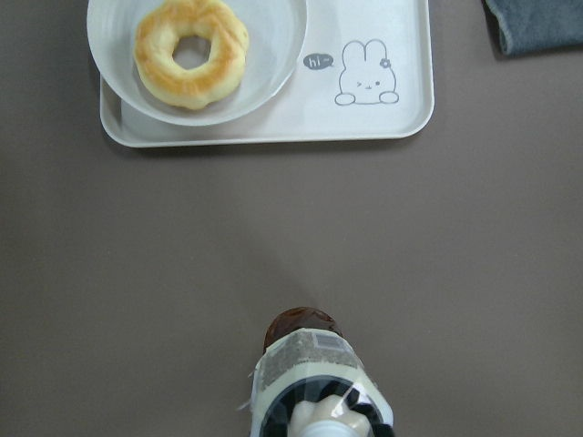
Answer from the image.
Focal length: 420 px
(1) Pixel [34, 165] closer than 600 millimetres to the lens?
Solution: yes
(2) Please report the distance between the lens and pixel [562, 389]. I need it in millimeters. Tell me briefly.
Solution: The depth of pixel [562, 389] is 371 millimetres.
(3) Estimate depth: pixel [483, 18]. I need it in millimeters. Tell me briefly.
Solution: Pixel [483, 18] appears at a camera distance of 404 millimetres.
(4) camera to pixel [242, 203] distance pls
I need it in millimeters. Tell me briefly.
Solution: The camera sees pixel [242, 203] at a depth of 392 millimetres.
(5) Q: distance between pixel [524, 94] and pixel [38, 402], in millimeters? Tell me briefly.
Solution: The distance of pixel [524, 94] from pixel [38, 402] is about 530 millimetres.
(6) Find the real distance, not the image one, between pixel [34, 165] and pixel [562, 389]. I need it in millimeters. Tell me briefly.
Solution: The distance from pixel [34, 165] to pixel [562, 389] is 525 millimetres.
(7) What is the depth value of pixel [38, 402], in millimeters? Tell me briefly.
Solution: Pixel [38, 402] is at a depth of 378 millimetres.
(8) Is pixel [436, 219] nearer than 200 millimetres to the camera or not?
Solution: no
